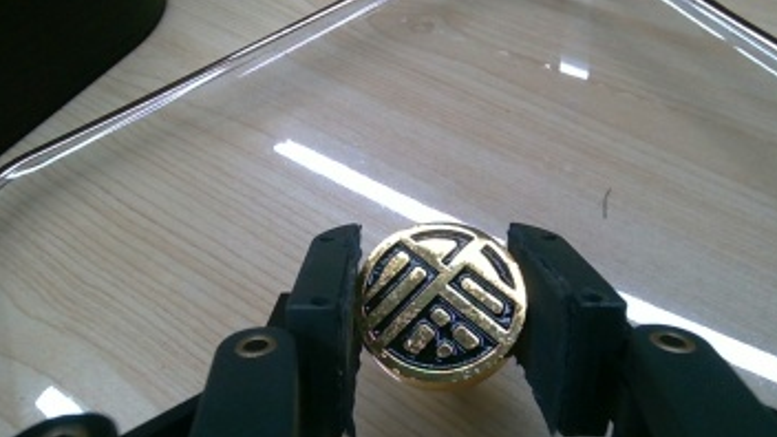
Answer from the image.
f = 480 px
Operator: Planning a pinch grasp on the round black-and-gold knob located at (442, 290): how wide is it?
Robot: Roughly 1.1 in.
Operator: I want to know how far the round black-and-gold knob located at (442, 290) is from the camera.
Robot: Roughly 3.5 in.
